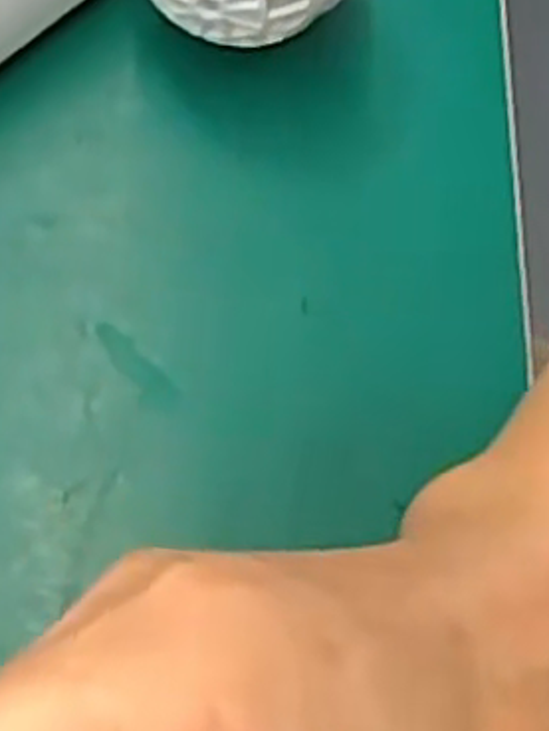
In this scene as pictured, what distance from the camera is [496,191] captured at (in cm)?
34.8

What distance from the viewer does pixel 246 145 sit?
0.338 m

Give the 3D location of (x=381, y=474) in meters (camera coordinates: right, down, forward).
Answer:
(0.025, 0.026, 0.303)

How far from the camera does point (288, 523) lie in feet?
0.977

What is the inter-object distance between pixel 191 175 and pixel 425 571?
0.516 feet

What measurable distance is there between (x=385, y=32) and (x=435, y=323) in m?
0.099

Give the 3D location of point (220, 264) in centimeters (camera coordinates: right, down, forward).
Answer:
(-1.4, -2.6, 32.2)

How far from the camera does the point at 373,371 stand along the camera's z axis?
0.315 metres

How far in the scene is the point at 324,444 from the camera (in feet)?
1.006

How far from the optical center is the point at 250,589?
7.27 inches

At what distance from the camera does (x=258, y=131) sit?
1.117ft

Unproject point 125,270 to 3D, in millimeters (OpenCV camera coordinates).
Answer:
(-39, -25, 320)

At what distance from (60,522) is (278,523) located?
0.051 m

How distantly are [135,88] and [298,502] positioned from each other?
124 mm

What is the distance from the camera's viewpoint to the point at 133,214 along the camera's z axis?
32.7 centimetres

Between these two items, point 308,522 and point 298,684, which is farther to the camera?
point 308,522

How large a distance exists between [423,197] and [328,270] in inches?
1.50

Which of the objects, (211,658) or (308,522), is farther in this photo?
(308,522)

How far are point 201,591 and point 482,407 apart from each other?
0.145 metres

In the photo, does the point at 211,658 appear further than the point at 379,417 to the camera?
No

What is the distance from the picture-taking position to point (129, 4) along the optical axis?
34.4 centimetres
